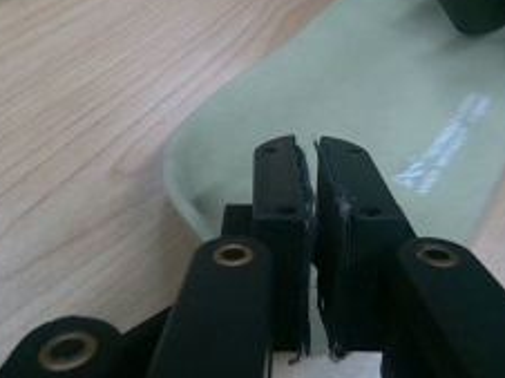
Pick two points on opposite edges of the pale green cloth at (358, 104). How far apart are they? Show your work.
Real size ≈ 7.9 cm
Endpoints: (290, 42), (480, 216)
Size in the image = √((480 - 290)² + (216 - 42)²) = 258 px
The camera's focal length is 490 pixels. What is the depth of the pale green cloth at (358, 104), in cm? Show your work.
Depth = focal length · real size / size in the image = 490 · 7.9 / 258 = 15.0 cm
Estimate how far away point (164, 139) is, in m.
0.133
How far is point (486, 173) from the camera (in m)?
0.146
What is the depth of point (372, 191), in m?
0.080
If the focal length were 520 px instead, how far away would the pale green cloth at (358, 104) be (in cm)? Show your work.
Depth = focal length · real size / size in the image = 520 · 7.9 / 258 = 15.9 cm
